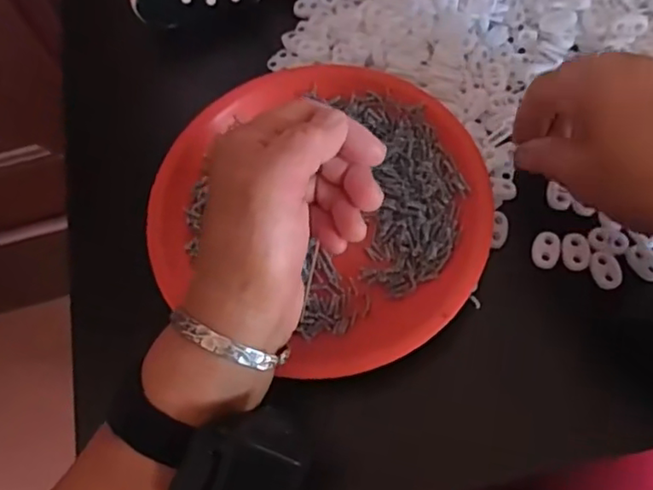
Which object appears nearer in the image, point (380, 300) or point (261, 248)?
point (261, 248)

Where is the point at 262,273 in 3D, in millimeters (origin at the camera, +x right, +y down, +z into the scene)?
(-26, 12, 251)

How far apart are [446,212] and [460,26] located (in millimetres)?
141

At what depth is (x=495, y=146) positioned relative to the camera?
382 millimetres

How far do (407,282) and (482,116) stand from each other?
123mm

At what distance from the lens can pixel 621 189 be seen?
286 mm

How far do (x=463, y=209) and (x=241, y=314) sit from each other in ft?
0.525

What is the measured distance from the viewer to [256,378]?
0.278m

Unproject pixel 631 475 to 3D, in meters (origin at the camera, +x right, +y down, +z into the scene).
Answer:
(0.200, 0.151, 0.406)

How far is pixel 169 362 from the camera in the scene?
25.7 centimetres

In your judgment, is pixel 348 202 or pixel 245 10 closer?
pixel 348 202

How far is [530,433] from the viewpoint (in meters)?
0.373

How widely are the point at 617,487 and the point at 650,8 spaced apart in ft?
1.018

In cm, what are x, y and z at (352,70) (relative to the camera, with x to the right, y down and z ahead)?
(1.6, -11.0, 39.2)

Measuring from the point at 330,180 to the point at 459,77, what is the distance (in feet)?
0.473

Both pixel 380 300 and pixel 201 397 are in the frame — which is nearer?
pixel 201 397

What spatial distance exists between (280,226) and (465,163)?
156mm

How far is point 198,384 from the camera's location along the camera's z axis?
0.252 meters

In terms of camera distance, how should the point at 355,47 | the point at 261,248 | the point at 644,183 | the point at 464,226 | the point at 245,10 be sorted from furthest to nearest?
1. the point at 245,10
2. the point at 355,47
3. the point at 464,226
4. the point at 644,183
5. the point at 261,248

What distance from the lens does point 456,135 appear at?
14.55 inches

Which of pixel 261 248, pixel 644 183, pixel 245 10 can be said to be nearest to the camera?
pixel 261 248

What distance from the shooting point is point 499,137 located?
15.10 inches

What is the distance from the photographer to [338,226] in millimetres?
311
